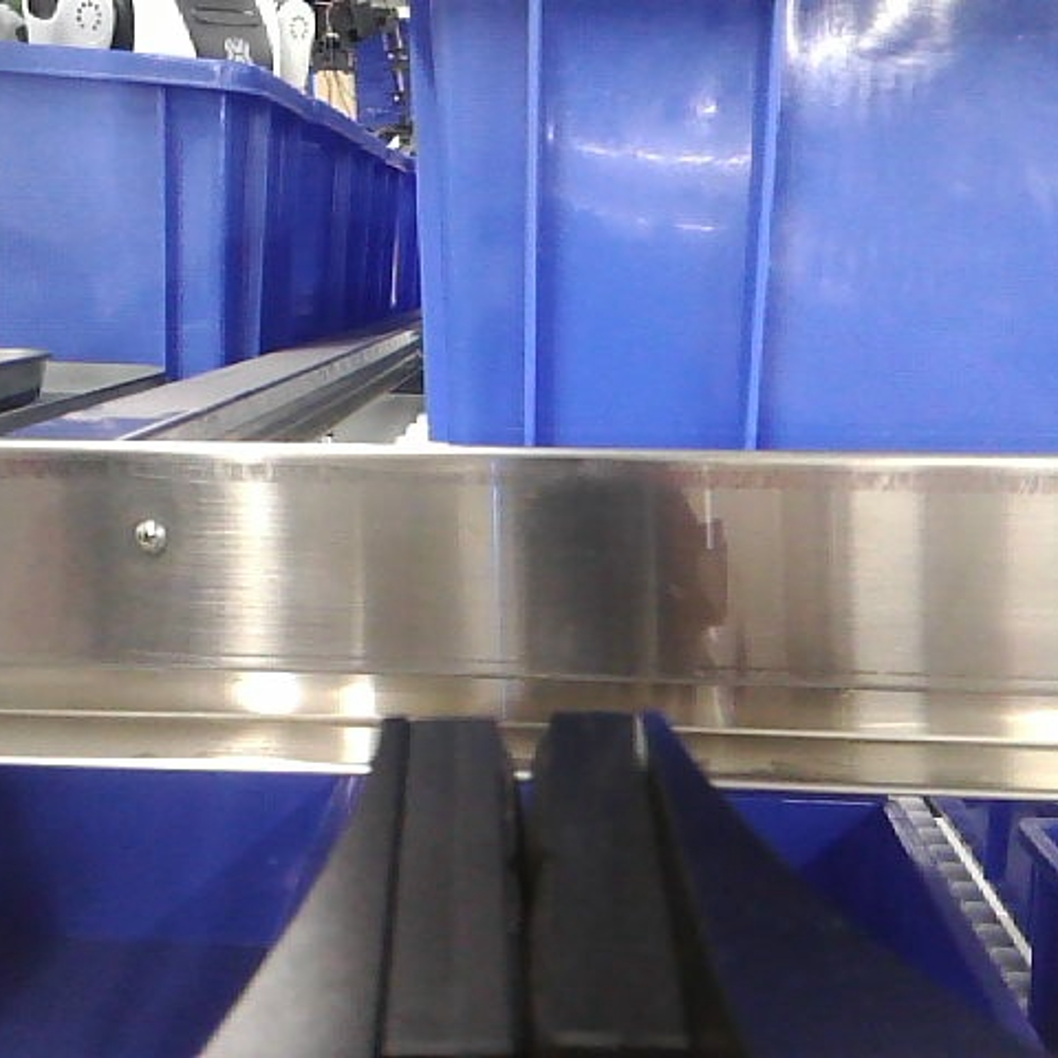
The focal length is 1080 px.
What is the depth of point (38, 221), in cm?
54.6
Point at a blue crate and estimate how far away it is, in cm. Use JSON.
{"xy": [117, 208], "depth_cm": 54.2}
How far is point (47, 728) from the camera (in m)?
0.34
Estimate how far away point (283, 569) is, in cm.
31.5
